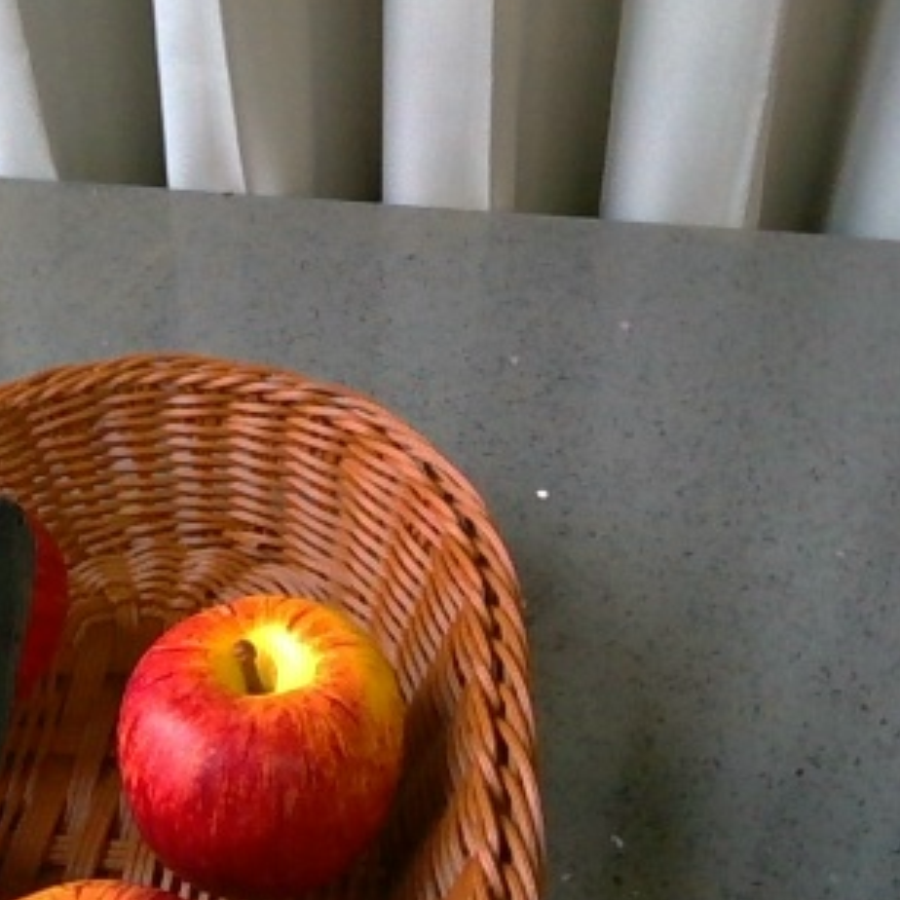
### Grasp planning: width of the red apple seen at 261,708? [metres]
0.070

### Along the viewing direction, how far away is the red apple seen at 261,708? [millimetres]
279

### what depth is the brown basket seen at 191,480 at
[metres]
0.430

